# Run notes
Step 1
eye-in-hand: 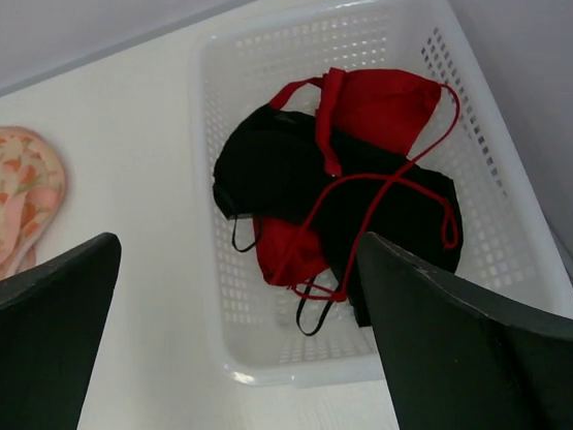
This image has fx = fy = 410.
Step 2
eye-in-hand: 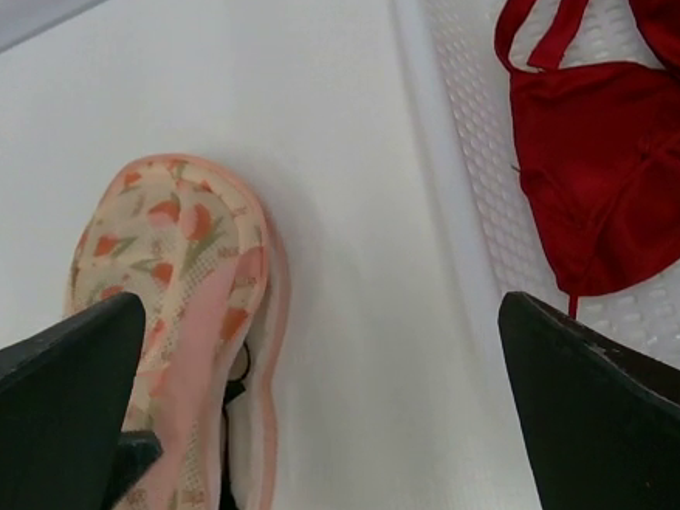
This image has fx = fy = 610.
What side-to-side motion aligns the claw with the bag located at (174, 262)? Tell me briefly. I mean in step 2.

99 millimeters left or so.

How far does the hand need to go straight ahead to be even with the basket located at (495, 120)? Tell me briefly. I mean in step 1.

173 millimeters ahead.

